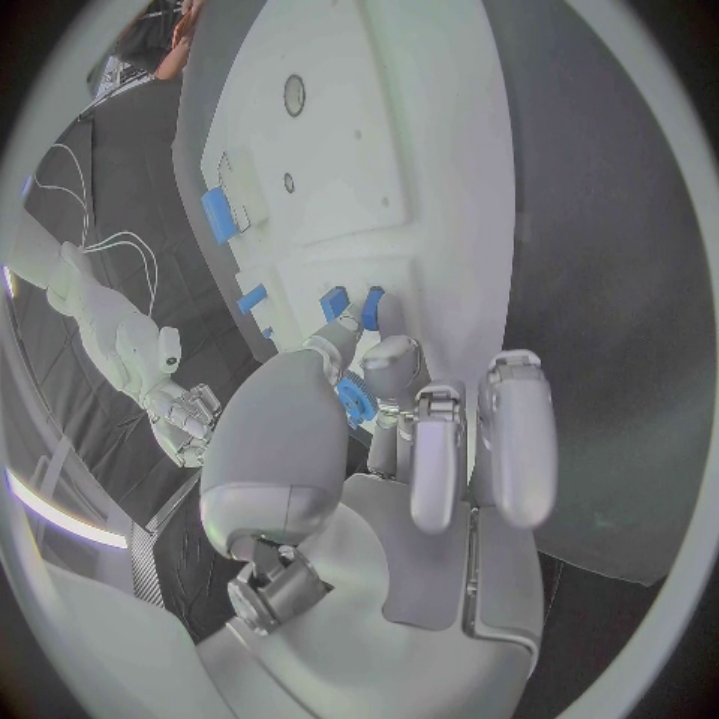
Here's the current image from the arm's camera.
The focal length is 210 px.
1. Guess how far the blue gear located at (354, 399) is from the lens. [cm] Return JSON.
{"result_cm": 22.2}
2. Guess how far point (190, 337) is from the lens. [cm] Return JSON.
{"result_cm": 84.7}
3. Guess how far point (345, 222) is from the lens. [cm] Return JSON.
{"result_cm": 11.0}
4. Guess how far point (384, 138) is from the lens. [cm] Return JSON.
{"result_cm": 6.9}
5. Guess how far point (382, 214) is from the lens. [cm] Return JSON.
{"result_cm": 9.2}
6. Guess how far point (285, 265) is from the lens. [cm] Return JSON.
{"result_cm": 19.2}
